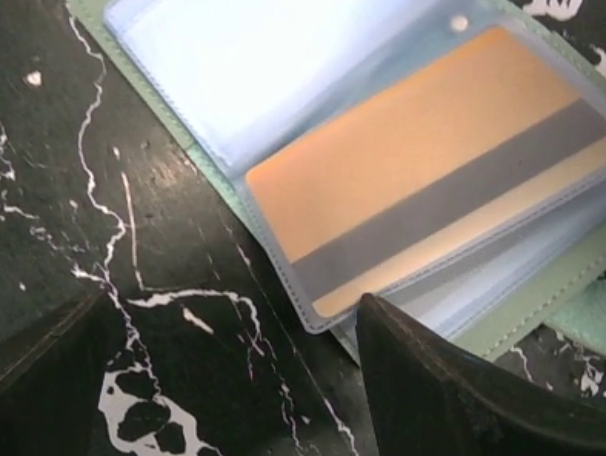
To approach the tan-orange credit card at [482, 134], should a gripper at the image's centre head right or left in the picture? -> right
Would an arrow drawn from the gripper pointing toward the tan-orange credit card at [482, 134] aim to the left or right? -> right
